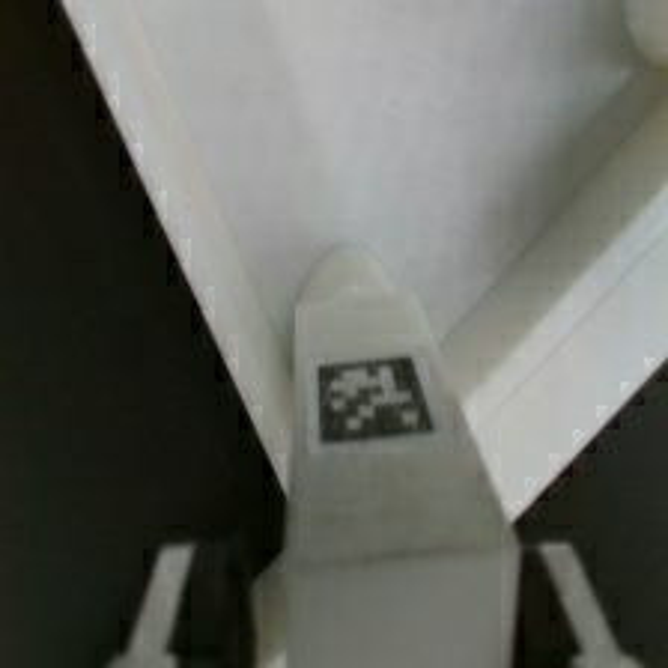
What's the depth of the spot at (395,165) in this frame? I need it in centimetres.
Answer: Roughly 14.4 cm from the viewpoint.
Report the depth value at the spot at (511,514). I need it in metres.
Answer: About 0.139 m from the camera.
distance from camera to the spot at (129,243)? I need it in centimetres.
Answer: Approximately 14.2 cm.
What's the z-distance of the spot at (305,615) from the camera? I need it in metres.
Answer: It's roughly 0.068 m from the lens.
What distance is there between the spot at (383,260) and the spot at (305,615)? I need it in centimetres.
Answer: The distance is about 9.1 cm.
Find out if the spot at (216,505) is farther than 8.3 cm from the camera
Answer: yes
